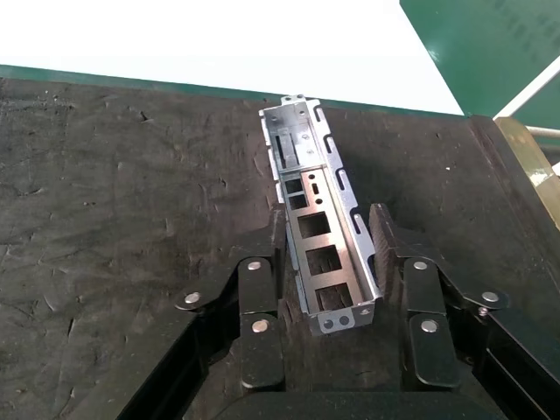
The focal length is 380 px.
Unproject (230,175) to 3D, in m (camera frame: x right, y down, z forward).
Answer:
(-0.026, -0.019, 0.208)

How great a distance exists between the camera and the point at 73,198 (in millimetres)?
176

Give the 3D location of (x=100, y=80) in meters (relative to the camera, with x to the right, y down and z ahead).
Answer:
(-0.097, -0.070, 0.215)

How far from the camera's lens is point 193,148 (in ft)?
0.688

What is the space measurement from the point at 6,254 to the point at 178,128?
99 mm

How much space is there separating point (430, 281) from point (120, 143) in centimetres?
16.2

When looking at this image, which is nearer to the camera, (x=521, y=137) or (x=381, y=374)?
(x=381, y=374)

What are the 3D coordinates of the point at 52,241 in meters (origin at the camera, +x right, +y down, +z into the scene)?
(-0.094, 0.013, 0.164)

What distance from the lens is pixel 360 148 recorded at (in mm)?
248

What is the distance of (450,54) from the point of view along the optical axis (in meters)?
1.445

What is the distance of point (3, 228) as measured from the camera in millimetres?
161

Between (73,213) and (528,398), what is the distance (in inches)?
6.96

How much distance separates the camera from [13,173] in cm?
17.3

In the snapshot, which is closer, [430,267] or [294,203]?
[430,267]

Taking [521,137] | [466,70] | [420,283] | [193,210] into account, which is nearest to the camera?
[420,283]

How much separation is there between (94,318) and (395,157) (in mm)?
197

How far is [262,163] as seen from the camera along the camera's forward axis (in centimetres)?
21.9

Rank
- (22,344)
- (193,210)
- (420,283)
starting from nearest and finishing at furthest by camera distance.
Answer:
(420,283), (22,344), (193,210)

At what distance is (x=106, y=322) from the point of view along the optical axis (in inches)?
6.06

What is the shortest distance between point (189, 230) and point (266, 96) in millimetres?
111

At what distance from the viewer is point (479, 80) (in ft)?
4.604

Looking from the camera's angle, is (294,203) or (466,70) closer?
(294,203)

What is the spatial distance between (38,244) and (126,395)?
0.110 m
